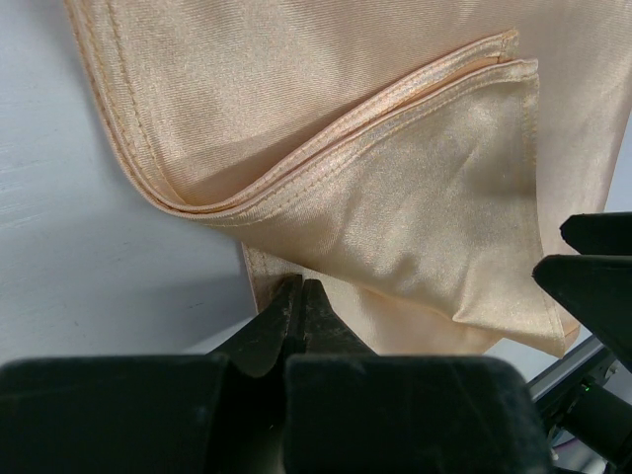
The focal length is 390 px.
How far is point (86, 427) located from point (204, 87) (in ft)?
0.310

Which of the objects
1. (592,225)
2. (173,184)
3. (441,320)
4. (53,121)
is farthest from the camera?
(441,320)

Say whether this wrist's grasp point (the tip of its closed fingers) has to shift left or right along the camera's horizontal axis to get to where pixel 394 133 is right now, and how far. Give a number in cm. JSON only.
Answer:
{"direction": "right", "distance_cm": 3.5}

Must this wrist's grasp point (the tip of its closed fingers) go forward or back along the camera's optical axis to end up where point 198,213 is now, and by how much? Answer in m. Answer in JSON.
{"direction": "back", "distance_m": 0.036}

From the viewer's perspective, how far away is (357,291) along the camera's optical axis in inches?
6.81

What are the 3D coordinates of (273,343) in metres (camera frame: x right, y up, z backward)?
(-0.010, -0.022, -0.085)

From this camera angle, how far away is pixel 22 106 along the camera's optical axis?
8.5 cm

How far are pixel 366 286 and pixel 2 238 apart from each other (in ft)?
0.417

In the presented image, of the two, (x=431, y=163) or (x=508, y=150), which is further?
(x=508, y=150)

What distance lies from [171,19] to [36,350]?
0.097 meters

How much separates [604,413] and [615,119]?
31.4cm

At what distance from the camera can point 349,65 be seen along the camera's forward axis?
126mm

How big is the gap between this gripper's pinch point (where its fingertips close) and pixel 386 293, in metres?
0.048

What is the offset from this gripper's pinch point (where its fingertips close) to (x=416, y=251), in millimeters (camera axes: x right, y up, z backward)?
(51, 12, -28)

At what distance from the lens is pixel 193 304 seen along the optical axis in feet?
0.426

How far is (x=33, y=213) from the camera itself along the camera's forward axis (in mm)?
95

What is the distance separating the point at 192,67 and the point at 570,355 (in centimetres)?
44.2

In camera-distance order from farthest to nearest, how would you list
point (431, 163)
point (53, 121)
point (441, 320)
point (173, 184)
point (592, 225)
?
point (441, 320)
point (592, 225)
point (431, 163)
point (173, 184)
point (53, 121)

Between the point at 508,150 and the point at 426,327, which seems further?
the point at 426,327

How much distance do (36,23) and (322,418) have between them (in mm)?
99

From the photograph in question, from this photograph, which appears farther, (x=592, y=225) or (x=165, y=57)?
(x=592, y=225)

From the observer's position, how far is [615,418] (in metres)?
0.385

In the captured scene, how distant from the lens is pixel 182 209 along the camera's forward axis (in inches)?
4.35

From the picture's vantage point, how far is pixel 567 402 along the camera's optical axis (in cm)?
41.3

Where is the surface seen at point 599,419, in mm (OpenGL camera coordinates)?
(288, -181, -391)

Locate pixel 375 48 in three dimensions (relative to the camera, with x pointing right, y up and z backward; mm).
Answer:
(19, 65, -128)

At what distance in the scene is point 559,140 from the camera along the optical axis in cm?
21.6
